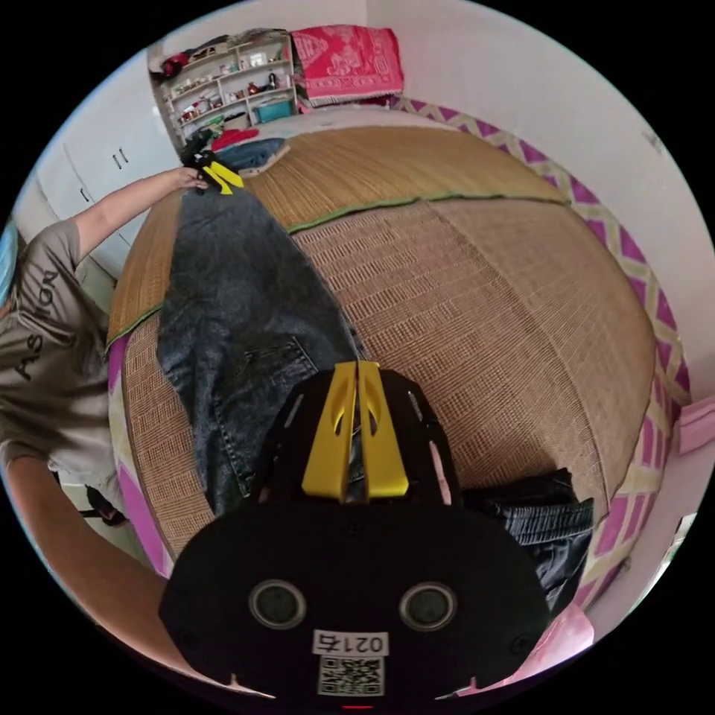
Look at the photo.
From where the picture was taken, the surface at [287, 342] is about 289 mm away.
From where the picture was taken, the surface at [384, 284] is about 344 mm away.
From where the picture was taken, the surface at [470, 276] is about 359 mm away.
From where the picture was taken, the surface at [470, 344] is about 312 mm away.
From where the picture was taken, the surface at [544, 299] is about 355 mm away.
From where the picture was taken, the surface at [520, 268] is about 381 mm away.
